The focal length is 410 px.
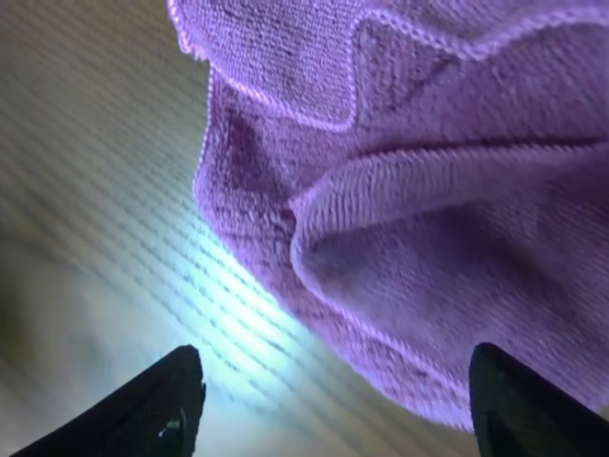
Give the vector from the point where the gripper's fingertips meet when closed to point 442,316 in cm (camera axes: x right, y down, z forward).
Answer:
(3.7, -0.7, 3.2)

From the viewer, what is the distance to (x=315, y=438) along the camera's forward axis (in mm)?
173

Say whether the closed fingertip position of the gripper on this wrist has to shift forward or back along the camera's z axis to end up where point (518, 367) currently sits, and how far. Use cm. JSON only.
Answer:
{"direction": "back", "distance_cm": 2.0}

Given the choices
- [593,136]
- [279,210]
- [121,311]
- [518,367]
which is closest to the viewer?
[518,367]

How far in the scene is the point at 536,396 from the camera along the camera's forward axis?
65 millimetres

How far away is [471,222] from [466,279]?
18mm

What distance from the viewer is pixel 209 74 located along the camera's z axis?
14.4cm

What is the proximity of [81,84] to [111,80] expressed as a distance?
1.4 cm

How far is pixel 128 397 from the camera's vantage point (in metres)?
0.073

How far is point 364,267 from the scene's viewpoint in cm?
12.9

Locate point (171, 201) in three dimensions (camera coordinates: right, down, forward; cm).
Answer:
(-5.3, -1.1, 16.9)

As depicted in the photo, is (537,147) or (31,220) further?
(31,220)

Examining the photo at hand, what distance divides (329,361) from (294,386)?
2.0 cm

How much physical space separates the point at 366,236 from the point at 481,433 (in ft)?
0.205

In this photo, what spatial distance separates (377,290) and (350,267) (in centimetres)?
1.1

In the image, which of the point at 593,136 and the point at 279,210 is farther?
the point at 279,210

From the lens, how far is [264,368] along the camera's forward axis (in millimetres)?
173

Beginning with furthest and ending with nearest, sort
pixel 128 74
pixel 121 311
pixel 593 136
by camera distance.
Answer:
pixel 121 311 > pixel 128 74 > pixel 593 136

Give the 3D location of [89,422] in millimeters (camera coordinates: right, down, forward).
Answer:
(-34, 30, 67)

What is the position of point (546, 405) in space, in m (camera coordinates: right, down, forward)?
(0.038, 0.028, 0.063)

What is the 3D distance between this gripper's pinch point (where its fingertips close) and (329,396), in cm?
7.9

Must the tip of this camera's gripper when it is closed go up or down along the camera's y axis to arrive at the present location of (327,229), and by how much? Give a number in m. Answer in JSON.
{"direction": "up", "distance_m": 0.034}

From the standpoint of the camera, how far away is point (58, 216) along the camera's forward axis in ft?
0.615

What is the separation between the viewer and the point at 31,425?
0.221m

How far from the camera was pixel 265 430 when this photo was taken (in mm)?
179

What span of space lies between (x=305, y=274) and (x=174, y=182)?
7.1 centimetres

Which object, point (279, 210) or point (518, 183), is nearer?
point (518, 183)
